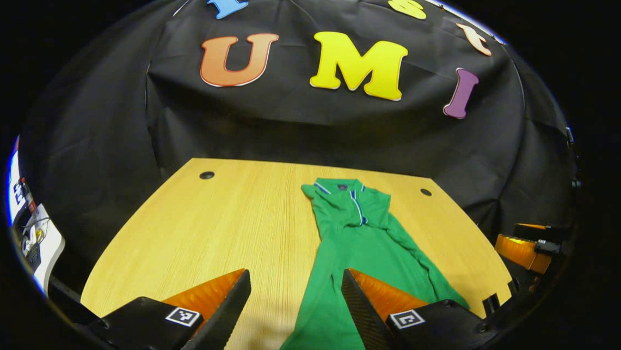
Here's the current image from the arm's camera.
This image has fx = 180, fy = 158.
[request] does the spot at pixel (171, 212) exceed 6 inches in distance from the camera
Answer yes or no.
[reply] yes
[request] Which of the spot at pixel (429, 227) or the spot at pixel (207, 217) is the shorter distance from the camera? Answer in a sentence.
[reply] The spot at pixel (207, 217) is closer.
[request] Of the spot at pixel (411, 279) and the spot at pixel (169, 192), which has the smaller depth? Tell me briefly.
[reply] The spot at pixel (411, 279), by the look of it.
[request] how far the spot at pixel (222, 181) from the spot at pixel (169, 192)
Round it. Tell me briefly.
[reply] Close to 7 inches.
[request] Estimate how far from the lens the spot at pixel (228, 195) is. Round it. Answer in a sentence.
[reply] That's 16 inches.
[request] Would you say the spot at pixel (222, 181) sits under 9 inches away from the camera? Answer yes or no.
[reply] no
